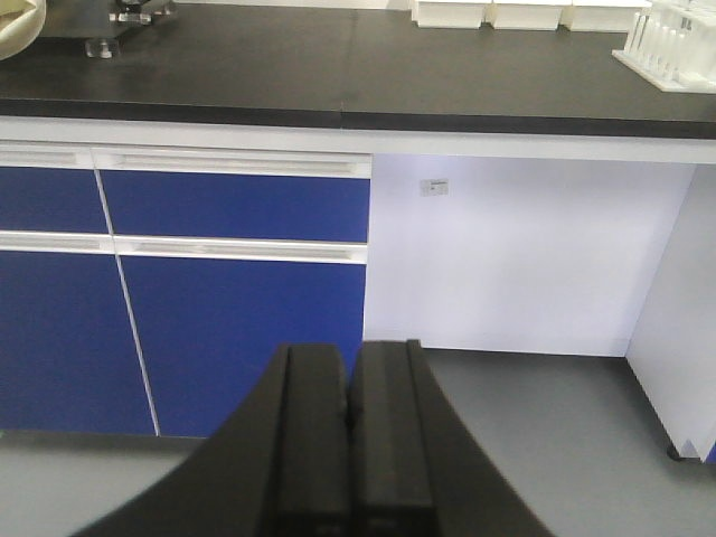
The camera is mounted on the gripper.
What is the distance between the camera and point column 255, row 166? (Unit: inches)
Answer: 30.6 inches
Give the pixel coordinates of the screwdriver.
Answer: not in frame
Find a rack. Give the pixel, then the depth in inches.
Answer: column 671, row 50, 32.7 inches
